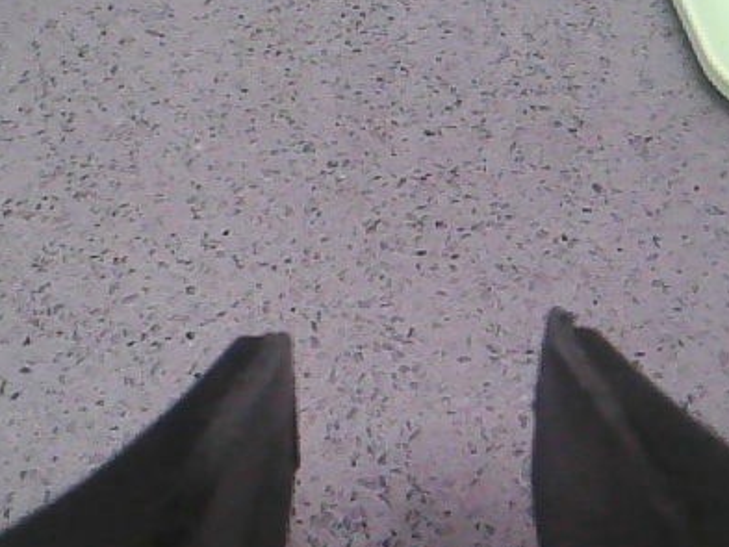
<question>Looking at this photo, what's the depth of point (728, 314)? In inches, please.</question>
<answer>9.5 in</answer>
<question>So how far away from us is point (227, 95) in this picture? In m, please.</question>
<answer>0.284 m</answer>
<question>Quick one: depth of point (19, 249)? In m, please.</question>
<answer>0.257 m</answer>
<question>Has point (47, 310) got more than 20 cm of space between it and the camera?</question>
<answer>yes</answer>
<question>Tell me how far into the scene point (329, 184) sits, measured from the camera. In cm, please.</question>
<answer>26.5 cm</answer>
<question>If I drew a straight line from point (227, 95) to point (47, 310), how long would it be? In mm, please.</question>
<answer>85 mm</answer>
